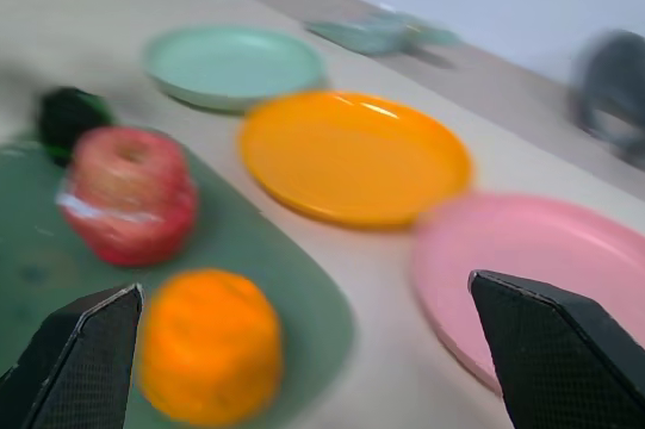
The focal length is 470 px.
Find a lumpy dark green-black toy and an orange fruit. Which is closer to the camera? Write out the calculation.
Lumpy dark green-black toy: at (70, 111), depth ≈ 33.6 cm
Orange fruit: at (211, 337), depth ≈ 20.0 cm
Compare the depths: 20.0 < 33.6
Closer: orange fruit
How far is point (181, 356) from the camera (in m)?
0.199
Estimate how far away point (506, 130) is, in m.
0.469
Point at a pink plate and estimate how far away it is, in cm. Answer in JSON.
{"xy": [560, 244], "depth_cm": 33.4}
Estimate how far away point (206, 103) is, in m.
0.451
